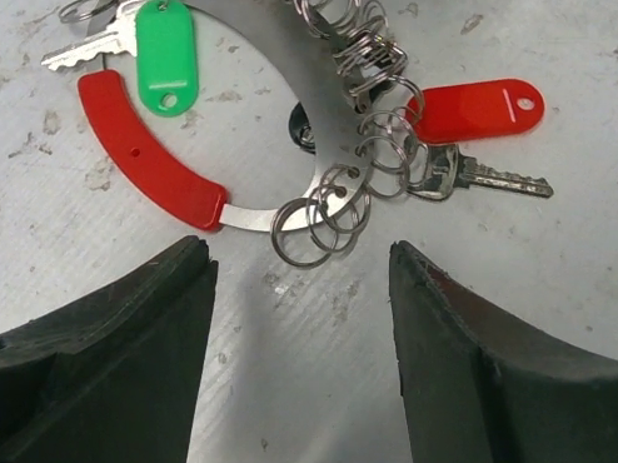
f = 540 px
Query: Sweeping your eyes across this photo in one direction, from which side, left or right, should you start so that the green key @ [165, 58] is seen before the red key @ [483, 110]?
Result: Left.
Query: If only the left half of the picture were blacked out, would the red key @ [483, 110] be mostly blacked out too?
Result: No.
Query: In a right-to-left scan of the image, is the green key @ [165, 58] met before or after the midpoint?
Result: After.
